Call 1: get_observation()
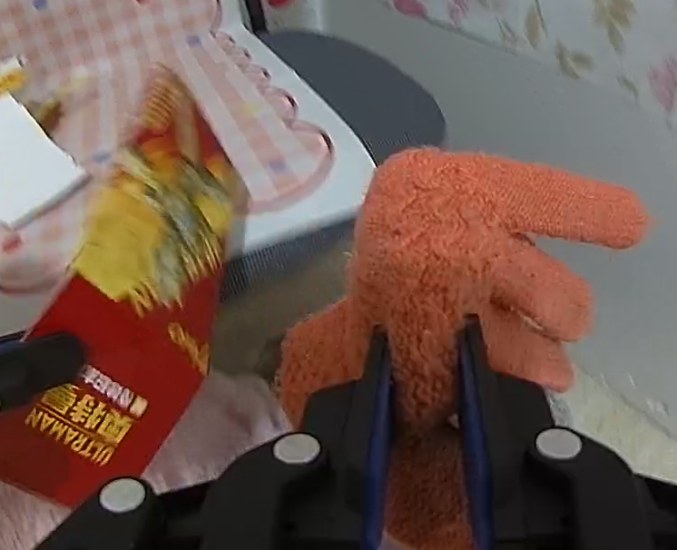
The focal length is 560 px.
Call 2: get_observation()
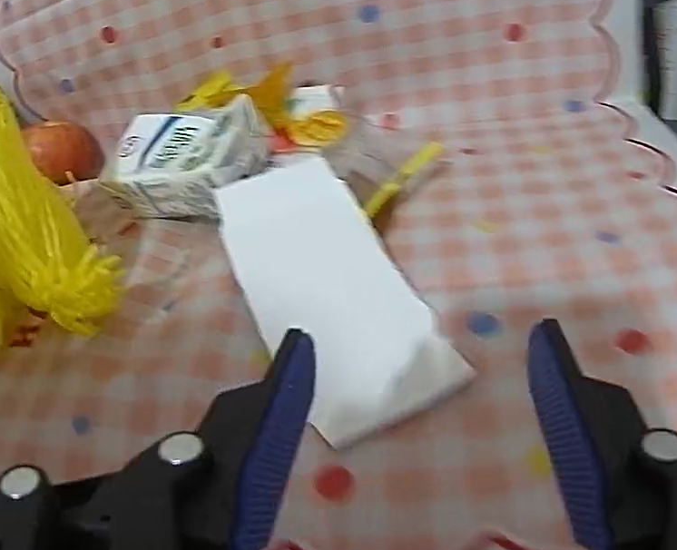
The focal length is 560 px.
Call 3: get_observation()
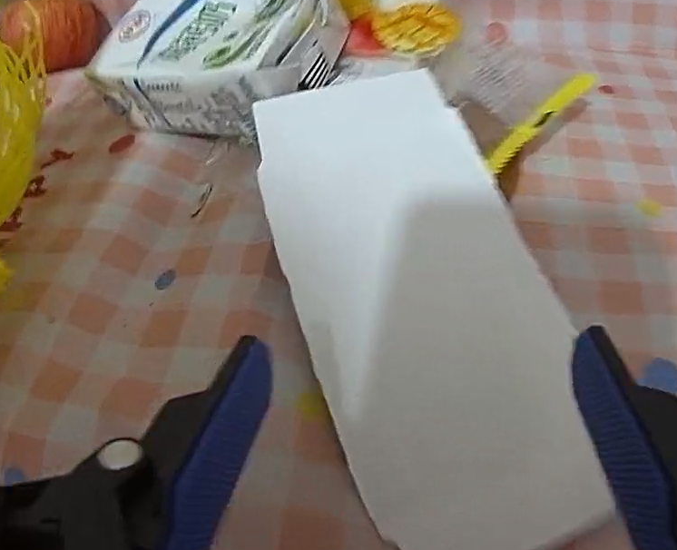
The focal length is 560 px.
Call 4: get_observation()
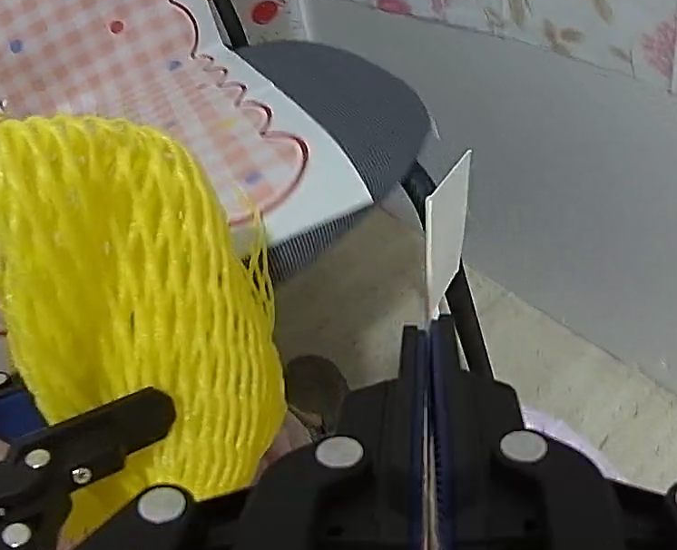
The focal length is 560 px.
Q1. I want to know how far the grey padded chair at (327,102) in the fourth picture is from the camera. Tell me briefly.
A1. The camera is 383 mm from the grey padded chair at (327,102) in the fourth picture.

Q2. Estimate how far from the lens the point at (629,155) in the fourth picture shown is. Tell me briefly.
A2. I'd say 510 mm.

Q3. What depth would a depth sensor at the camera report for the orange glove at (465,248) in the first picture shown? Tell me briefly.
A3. Roughly 124 mm.

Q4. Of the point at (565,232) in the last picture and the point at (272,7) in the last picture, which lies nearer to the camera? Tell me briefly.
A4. The point at (565,232) in the last picture is nearer the lens.

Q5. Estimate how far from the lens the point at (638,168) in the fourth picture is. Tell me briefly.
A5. Somewhere near 506 mm.

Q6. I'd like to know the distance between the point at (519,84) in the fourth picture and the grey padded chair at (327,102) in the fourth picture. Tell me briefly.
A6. Best guess: 313 mm.

